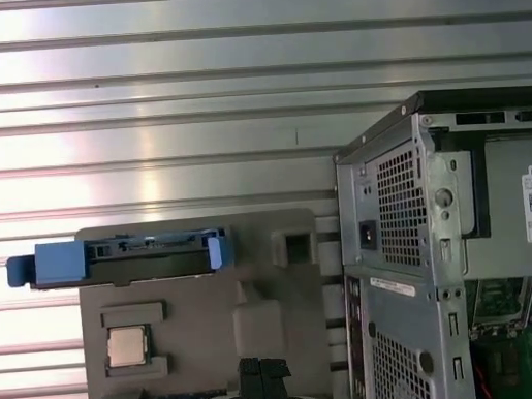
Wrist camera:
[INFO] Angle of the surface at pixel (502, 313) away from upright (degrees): 88 degrees
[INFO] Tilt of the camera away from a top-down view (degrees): 8 degrees
